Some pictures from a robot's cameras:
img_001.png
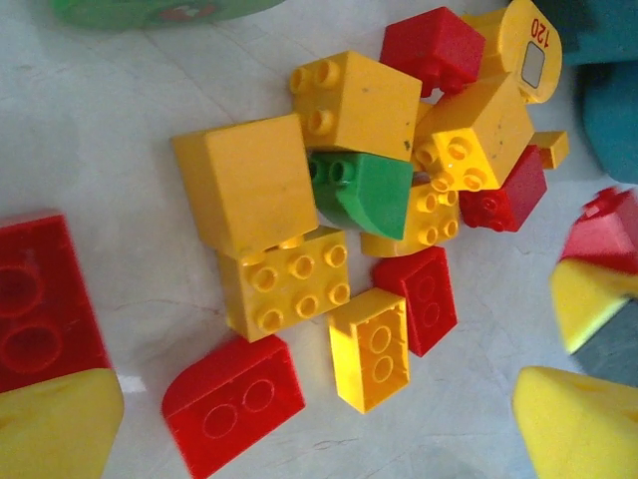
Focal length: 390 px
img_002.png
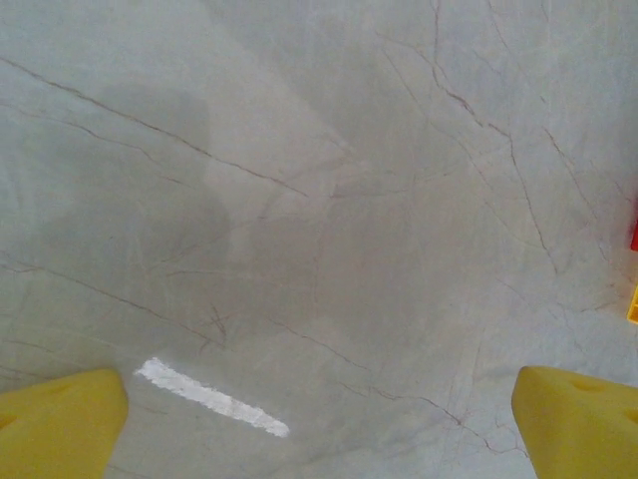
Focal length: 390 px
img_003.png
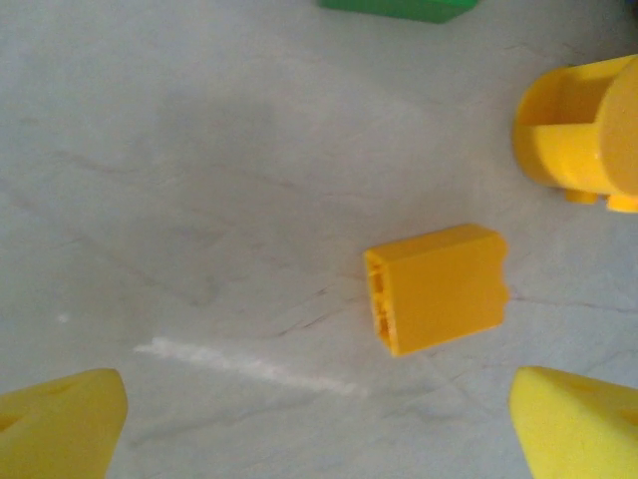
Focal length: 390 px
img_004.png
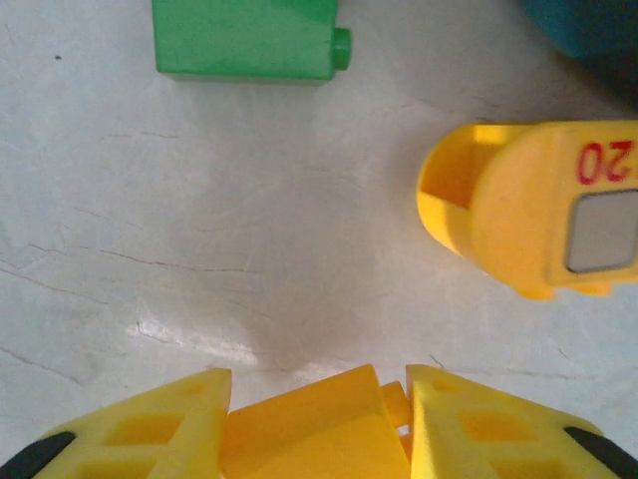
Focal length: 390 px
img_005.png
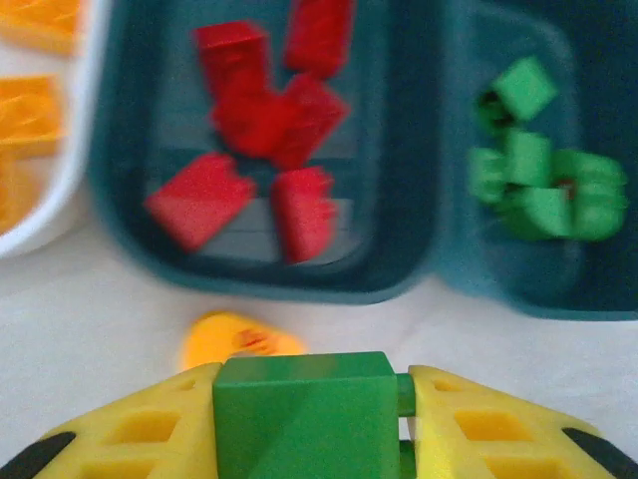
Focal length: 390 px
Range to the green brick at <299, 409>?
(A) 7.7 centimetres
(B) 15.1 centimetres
(A) 7.7 centimetres
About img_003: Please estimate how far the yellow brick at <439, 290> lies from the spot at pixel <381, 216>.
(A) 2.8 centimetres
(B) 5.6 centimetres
(A) 2.8 centimetres
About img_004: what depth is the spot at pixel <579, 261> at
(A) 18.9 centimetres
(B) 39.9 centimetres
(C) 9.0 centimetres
(C) 9.0 centimetres
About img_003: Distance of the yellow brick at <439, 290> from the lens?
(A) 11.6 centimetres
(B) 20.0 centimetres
(A) 11.6 centimetres
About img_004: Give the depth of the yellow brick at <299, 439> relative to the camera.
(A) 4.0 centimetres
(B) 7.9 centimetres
(B) 7.9 centimetres
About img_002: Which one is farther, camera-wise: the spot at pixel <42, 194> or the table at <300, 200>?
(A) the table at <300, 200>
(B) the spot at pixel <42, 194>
(A) the table at <300, 200>
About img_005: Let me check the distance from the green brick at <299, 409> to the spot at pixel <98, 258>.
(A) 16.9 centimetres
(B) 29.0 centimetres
(A) 16.9 centimetres
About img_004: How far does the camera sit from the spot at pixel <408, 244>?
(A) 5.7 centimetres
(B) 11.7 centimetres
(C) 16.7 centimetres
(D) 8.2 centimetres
(B) 11.7 centimetres
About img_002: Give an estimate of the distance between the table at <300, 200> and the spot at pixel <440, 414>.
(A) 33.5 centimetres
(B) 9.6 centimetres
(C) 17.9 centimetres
(B) 9.6 centimetres
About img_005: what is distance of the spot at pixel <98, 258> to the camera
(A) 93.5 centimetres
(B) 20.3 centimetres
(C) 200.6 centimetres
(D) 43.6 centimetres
(B) 20.3 centimetres
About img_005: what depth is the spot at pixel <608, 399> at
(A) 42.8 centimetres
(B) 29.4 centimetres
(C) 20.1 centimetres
(B) 29.4 centimetres
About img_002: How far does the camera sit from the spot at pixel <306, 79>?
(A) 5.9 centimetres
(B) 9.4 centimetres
(B) 9.4 centimetres
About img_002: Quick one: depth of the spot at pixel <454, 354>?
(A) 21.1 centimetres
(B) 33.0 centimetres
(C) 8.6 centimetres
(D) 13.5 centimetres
(D) 13.5 centimetres
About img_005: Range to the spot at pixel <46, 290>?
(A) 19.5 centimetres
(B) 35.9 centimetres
(A) 19.5 centimetres
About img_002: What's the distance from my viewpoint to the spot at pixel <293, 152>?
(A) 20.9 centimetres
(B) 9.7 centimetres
(B) 9.7 centimetres
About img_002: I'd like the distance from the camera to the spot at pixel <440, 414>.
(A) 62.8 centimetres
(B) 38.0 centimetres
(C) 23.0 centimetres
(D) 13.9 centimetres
(D) 13.9 centimetres
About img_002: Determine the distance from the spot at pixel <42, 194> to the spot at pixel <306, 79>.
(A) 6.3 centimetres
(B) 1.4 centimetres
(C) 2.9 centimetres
(A) 6.3 centimetres
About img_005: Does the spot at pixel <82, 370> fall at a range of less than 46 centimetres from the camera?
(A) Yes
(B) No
(A) Yes
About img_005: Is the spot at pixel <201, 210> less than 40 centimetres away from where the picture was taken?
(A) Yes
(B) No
(A) Yes
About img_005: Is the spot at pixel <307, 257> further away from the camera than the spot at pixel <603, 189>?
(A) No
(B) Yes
(A) No
